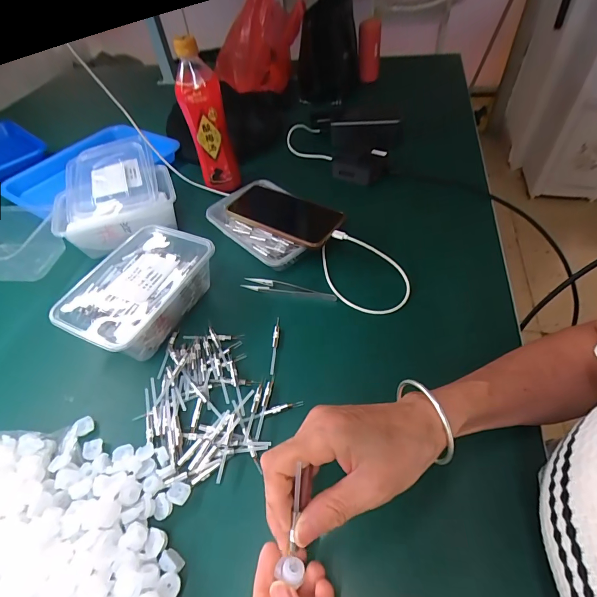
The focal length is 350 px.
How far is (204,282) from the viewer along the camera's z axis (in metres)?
0.476

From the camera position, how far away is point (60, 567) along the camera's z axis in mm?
261

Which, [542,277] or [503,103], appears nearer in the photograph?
[542,277]

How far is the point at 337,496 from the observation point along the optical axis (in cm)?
22.0

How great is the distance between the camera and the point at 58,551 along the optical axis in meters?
0.271

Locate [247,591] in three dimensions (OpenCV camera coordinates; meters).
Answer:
(-0.040, 0.228, 0.276)

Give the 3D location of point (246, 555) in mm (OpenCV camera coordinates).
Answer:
(-42, 208, 288)

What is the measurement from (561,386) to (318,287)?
26.1 centimetres

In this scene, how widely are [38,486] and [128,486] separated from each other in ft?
0.258

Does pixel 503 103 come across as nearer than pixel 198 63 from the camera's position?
No

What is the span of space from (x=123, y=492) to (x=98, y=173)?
0.476 metres

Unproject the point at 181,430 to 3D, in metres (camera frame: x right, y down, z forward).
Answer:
(-0.115, 0.130, 0.349)

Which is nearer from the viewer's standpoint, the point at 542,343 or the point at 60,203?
the point at 542,343

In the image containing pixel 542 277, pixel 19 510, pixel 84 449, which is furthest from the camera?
pixel 542 277

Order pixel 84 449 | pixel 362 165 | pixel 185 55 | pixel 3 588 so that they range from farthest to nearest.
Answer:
pixel 362 165, pixel 185 55, pixel 84 449, pixel 3 588

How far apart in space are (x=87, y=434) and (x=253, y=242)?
0.293 m

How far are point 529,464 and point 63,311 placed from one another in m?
0.487

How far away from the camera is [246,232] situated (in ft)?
1.661

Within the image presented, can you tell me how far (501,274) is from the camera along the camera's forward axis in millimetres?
452

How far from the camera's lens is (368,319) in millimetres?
423

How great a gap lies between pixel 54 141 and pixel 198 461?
4.341ft

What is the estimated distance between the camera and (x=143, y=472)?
0.322 metres

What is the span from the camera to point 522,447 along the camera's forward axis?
12.83 inches
